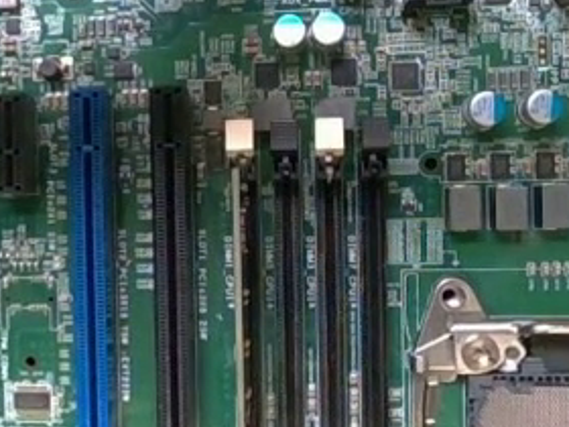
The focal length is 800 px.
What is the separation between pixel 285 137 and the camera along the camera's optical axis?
0.186 m

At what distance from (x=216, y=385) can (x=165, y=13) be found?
97mm

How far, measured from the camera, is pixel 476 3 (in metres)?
0.202

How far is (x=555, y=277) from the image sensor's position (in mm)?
203

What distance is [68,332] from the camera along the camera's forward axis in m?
0.206

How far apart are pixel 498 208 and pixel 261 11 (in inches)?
2.97

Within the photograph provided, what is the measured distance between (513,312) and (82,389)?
10.8 cm

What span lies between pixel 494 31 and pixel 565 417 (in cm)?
9.5

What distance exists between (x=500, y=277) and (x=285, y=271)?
0.052m

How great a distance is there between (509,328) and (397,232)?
0.113ft

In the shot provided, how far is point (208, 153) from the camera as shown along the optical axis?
0.204m

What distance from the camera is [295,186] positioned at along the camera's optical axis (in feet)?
0.661

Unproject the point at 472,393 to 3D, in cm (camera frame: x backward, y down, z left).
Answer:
(-20.3, 4.4, -4.5)

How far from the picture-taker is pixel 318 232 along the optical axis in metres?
0.203

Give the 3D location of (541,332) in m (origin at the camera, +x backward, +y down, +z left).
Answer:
(-0.199, 0.028, -0.060)

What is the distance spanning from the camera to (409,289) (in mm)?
204

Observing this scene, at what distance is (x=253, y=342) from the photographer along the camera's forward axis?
0.667 feet

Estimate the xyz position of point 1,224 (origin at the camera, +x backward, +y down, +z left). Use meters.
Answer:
(-0.205, 0.003, 0.075)
